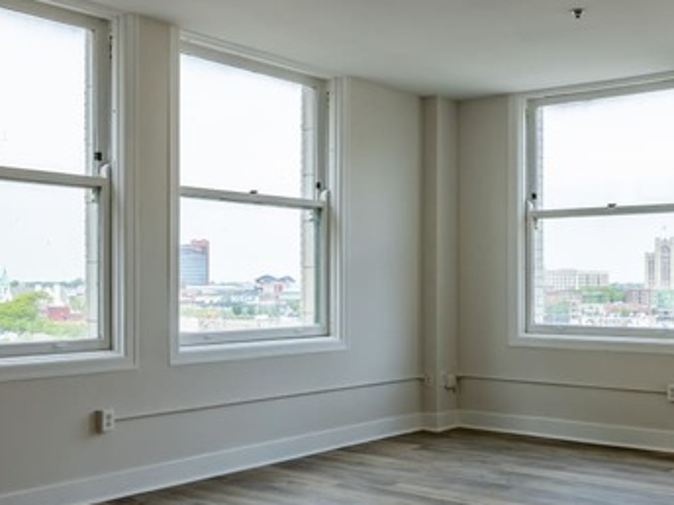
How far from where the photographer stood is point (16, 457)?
4346mm

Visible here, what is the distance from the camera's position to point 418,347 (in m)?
6.72

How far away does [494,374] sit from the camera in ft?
21.7

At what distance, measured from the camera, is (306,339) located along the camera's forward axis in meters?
5.95

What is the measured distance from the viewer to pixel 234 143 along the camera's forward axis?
5.60m

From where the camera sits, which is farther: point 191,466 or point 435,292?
point 435,292

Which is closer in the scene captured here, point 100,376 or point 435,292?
point 100,376

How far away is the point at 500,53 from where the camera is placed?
18.0 ft

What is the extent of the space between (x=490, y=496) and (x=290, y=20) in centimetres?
275

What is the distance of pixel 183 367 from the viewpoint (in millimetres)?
5113

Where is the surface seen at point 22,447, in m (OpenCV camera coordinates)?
(-1.49, 0.93, 4.37)

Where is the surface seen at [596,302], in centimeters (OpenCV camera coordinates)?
(186, 35, 626)

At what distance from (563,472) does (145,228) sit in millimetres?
2742

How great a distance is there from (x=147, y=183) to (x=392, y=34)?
1591 millimetres

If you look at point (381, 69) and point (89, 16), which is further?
point (381, 69)

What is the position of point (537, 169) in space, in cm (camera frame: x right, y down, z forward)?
(150, -62, 661)

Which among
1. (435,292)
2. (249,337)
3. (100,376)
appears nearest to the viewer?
(100,376)

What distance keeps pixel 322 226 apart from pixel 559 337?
6.18ft

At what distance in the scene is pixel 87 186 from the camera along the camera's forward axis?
4.84 m

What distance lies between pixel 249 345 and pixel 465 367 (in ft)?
6.61

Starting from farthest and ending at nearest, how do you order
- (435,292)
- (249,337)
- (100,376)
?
1. (435,292)
2. (249,337)
3. (100,376)

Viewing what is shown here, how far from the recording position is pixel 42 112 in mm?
4688

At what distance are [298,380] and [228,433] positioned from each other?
64 centimetres
